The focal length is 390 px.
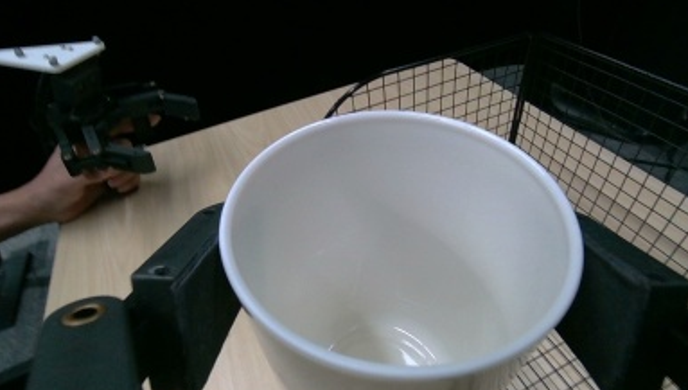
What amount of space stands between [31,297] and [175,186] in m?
1.150

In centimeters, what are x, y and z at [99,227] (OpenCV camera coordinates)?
(-27.3, 3.6, 43.7)

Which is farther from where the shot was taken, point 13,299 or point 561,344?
point 13,299

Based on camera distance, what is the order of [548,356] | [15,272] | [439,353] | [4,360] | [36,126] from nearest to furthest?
[439,353] → [548,356] → [36,126] → [4,360] → [15,272]

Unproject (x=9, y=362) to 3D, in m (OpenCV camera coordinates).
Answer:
(-0.924, 0.462, 1.086)

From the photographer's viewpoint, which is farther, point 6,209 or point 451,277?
point 6,209

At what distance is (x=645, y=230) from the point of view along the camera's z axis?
350 mm

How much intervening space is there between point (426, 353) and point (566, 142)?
41.9 cm

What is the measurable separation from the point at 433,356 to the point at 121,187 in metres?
0.437

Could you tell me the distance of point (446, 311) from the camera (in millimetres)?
123

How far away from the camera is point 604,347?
2.68 inches

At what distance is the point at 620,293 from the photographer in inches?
2.50

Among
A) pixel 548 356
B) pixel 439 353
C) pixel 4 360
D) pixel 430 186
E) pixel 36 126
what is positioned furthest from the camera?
pixel 4 360

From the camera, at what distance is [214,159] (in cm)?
51.1

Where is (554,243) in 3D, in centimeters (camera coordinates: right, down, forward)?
(4.1, 1.0, 7.6)

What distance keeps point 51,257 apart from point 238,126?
4.008 feet

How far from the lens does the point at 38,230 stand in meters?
1.469

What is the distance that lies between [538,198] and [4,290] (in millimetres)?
1627

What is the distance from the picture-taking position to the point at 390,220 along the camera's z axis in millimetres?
117

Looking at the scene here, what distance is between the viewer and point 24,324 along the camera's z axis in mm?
1172

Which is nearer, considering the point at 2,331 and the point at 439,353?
the point at 439,353

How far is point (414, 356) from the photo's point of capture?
132 millimetres
